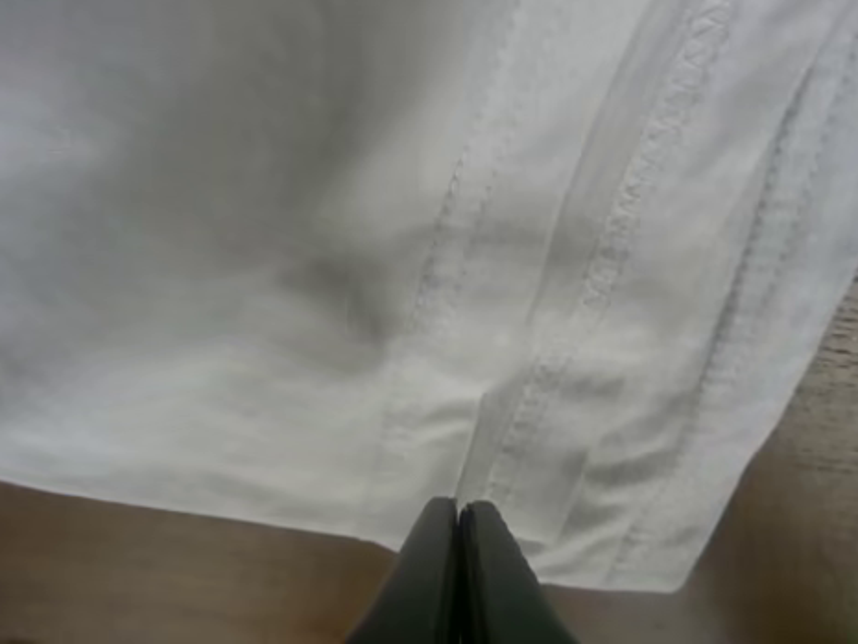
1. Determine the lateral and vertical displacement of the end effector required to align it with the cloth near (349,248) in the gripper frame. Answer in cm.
2.0 cm to the left and 3.5 cm up.
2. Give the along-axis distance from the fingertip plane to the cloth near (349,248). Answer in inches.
Around 1.4 in.
